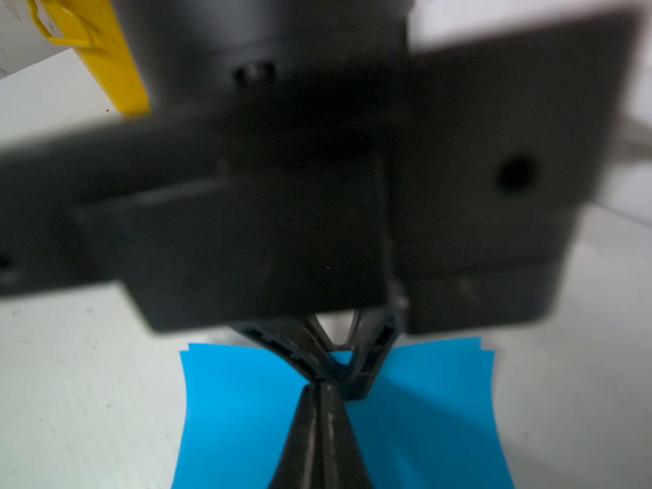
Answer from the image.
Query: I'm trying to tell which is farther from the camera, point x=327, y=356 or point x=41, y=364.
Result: point x=41, y=364
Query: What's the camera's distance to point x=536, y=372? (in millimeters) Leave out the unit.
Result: 112
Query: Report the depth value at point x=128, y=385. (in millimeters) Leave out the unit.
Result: 120
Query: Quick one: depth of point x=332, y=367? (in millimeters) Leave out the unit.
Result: 103
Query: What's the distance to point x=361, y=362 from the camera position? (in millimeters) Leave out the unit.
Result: 92
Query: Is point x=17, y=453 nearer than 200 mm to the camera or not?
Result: Yes
